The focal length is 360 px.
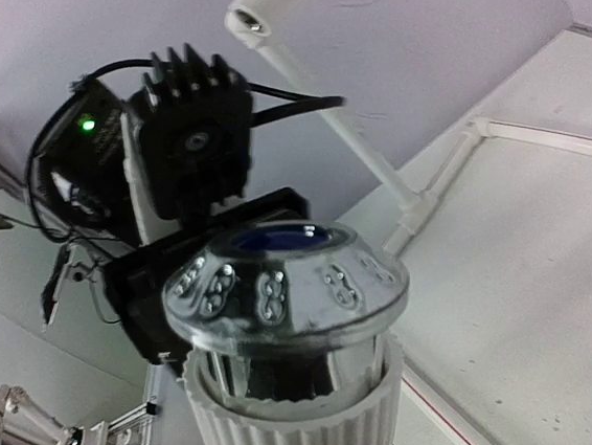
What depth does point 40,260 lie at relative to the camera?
1191 mm

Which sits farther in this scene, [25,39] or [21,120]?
[21,120]

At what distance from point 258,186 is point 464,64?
46.1cm

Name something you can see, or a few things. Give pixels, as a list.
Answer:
- ribbed collar [296,424]

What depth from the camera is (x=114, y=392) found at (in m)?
1.698

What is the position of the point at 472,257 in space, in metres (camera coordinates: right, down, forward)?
(0.236, 0.045, 0.442)

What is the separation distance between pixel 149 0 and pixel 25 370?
2050mm

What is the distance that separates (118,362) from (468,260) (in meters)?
1.728

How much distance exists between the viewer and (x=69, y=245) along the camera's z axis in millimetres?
666

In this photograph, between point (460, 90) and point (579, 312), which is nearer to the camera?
point (579, 312)

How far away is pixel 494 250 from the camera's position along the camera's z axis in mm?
421

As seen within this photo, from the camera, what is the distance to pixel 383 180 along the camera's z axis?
0.490 metres

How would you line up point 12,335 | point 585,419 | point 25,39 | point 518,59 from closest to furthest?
point 585,419, point 25,39, point 518,59, point 12,335

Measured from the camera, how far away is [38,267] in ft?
3.961

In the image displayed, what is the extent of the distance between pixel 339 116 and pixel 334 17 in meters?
0.225

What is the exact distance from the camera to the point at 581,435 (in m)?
0.220

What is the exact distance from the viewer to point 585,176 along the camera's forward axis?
36.3cm

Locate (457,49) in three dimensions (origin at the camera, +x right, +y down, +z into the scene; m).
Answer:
(0.295, -0.318, 0.565)
